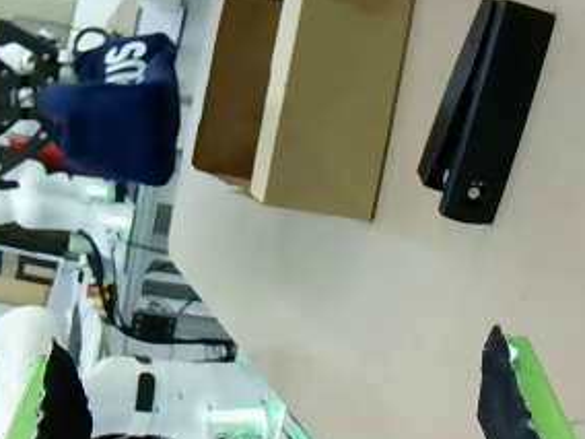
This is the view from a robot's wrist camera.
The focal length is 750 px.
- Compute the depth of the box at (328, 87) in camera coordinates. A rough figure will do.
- Roughly 0.52 metres.
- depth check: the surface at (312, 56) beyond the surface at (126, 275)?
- No.
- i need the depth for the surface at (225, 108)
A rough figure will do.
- Roughly 0.73 metres.
